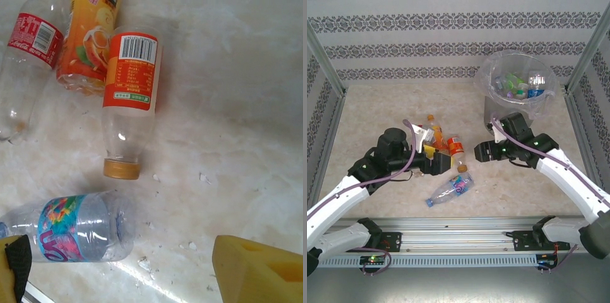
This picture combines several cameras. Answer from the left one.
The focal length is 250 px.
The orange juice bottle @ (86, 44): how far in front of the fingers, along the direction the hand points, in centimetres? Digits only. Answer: 22.6
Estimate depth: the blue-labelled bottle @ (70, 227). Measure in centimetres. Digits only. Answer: 23.3
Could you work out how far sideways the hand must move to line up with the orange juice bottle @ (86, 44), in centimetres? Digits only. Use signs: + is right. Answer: -3.6
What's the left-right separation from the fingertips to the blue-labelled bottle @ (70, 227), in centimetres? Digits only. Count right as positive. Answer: -4.7
